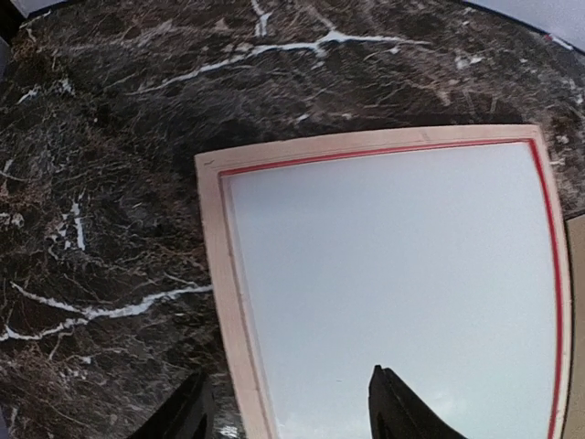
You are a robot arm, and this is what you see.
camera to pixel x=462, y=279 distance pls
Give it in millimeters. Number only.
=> 235
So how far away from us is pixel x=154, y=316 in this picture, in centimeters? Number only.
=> 21.0
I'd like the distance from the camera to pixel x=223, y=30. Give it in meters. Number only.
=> 0.242
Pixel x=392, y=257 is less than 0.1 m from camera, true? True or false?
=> False
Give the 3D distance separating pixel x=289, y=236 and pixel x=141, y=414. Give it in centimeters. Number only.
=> 18.7
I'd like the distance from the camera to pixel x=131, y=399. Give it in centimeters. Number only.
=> 20.0
